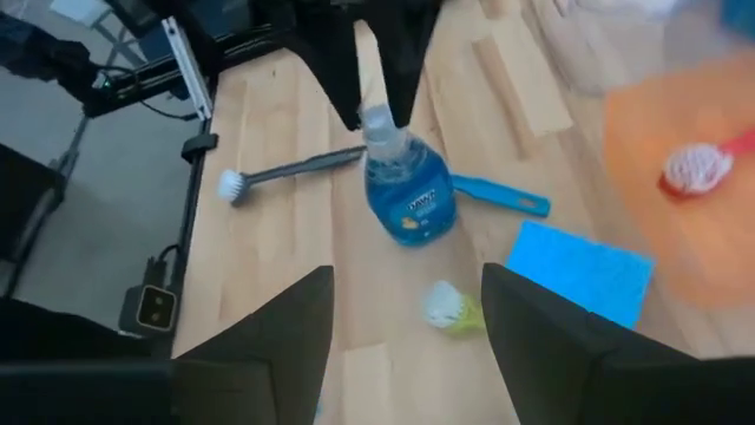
Q1. In a 1x2 grid whose cells are indexed by increasing x, which cell contains the red brush at (698,165), column 0 or column 1?
A1. column 1

Q2. Splitting the image down the middle, would the right piece hold less or more of the red brush at (698,165) than the left piece?
A2. more

Q3. To move the blue sponge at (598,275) farther from the middle of the picture, which way would it have to go, left or right?
A3. right

Q4. For someone being photographed and looking back at this camera, is the blue sponge on their left or right?
A4. left

Q5. If a tool sits on the right side of the blue brush at (486,190) in the camera's view and pushes it sideways, will the blue brush at (486,190) move away from the gripper?
A5. no

Q6. Would shifting the gripper slightly leftward, as seen by the camera, bring it nearer to the blue brush at (486,190)?
A6. no

